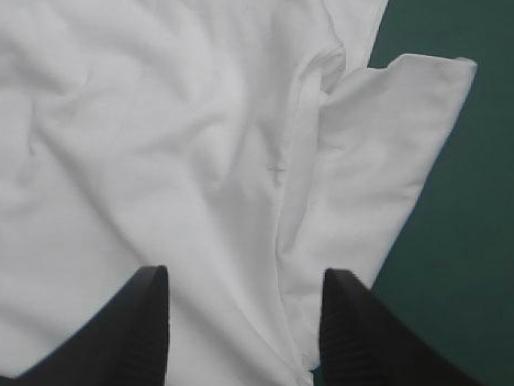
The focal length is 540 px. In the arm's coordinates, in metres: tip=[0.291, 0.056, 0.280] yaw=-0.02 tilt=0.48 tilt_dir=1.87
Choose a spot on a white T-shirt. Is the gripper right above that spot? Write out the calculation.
White T-shirt: at (119, 98)
Spot straight below the gripper: (292, 250)
Offset right in the picture ≈ -0.106 m
Offset up in the picture ≈ 0.090 m
Picture right, in the arm's axes = (cos(yaw), sin(yaw)) = (cos(-0.02), sin(-0.02)) = (1.000, -0.020)
Picture up, in the arm's axes = (-sin(yaw), cos(yaw)) = (0.020, 1.000)
Move = offset right × picture right + offset up × picture up = -0.106 × (1.000, -0.020) + 0.090 × (0.020, 1.000) = (-0.104, 0.092) m
Goal = tip + move = (0.291, 0.056) + (-0.104, 0.092) = (0.187, 0.148) m
Distance to move = √((-0.104)² + 0.092²) = 0.139 m
Lined up (within 0.02 m)? 0.139 ≥ 0.02, so no
